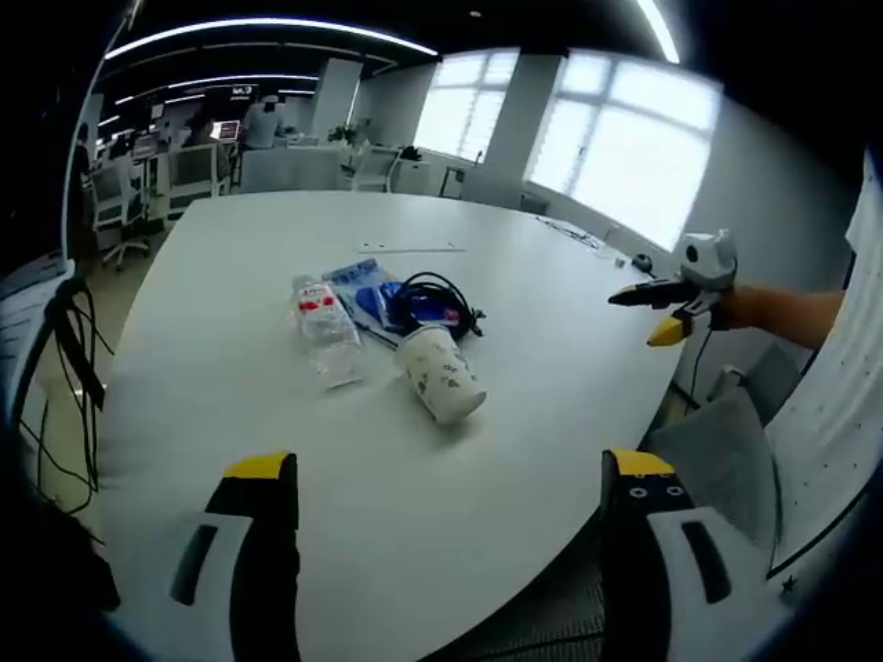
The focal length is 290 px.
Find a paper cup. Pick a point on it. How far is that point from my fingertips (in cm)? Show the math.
Where the fingertips would meet: pixel (444, 440), depth ~ 12.4 cm
Paper cup: pixel (433, 364), depth ~ 26.8 cm
Ahead = object depth - fingertip depth = 26.8 - 12.4 = 14.4 cm
Right of the fingertips ~ -1.2 cm
Down from the fingertips ~ -1.7 cm
Total distance = sqrt(ahead**2 + right**2 + down**2) = sqrt(14.4**2 + (-1.2)**2 + (-1.7)**2) = 14.5 cm
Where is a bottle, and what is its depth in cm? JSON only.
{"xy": [329, 334], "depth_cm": 28.3}
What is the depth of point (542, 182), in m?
2.69
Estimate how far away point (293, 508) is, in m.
0.07
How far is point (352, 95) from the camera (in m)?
4.18
